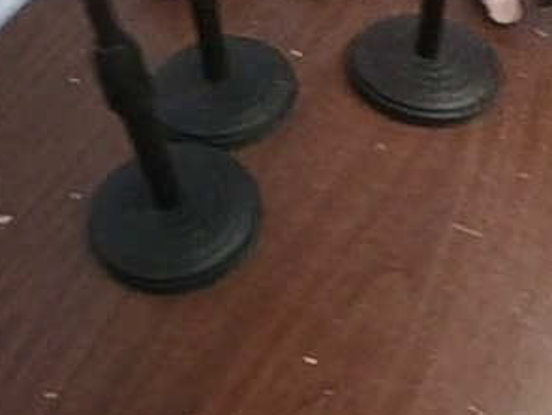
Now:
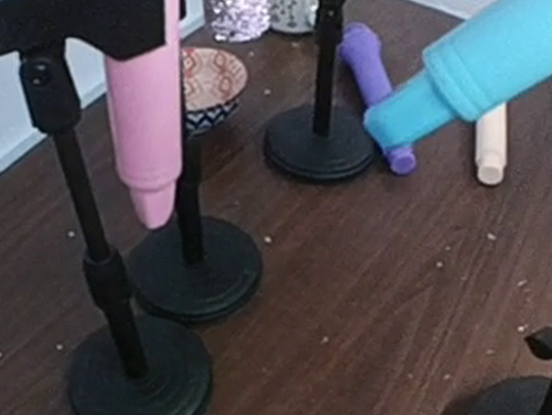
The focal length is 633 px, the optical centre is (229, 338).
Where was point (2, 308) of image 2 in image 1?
[6, 169]
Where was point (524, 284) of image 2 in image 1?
out of view
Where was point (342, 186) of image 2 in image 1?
out of view
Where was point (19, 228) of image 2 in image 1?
[15, 85]
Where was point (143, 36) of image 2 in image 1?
out of view
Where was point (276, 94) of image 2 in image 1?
out of view
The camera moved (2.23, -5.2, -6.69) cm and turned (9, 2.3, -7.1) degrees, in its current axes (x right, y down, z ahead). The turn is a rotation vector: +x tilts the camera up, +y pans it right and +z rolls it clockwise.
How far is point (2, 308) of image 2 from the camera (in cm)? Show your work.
In image 1: (6, 169)
Lens distortion: too large to triangulate
Depth by eye ≈ 52.1 cm
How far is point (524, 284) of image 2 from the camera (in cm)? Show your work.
In image 1: out of view, so can't triangulate
Depth by eye ≈ 51.0 cm
